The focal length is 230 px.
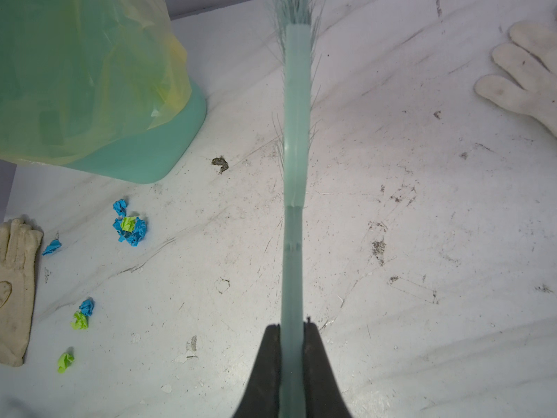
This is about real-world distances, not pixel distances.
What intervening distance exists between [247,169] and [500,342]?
0.35 metres

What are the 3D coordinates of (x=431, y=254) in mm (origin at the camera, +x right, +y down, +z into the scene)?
(173, 48, 259)

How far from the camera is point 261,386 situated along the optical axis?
66mm

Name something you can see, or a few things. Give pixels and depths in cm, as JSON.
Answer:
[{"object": "brush", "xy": [295, 108], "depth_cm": 8.7}]

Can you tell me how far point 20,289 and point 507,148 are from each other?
796 mm

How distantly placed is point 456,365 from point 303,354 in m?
0.26

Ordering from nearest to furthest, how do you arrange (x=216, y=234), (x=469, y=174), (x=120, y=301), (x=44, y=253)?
1. (x=469, y=174)
2. (x=216, y=234)
3. (x=120, y=301)
4. (x=44, y=253)

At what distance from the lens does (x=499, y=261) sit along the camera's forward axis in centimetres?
23.7

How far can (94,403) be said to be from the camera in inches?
14.97

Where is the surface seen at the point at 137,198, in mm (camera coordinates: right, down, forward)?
(-240, -17, 415)

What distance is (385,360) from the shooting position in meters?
0.26

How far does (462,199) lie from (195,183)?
1.185 feet

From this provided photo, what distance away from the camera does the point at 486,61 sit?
0.27 meters

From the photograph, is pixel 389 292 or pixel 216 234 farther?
pixel 216 234

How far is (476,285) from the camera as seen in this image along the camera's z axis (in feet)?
0.79

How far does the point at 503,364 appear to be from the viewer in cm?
22.6

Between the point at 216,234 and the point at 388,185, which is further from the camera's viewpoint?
the point at 216,234

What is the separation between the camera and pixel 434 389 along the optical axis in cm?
24.1
